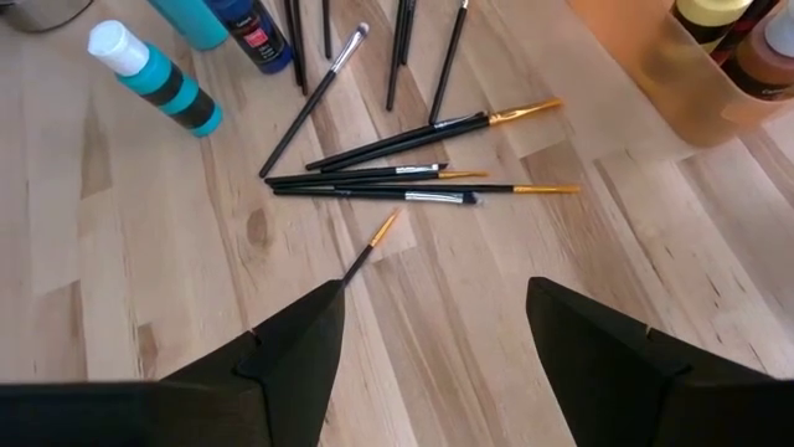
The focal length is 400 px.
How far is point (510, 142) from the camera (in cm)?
28.9
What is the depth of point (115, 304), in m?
0.309
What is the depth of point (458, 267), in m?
0.271
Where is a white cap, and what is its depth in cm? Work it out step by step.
Position in the image: (117, 47)
Edges: (104, 64), (132, 32)
Apparent span = sqrt((132 - 104)^2 + (64 - 32)^2) = 43 px
Real span ≈ 2.7 cm
Distance from the camera = focal length * real span / apparent span = 400 * 2.7 / 43 = 25.1 cm
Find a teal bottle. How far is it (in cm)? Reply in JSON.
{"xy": [200, 19], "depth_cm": 33.5}
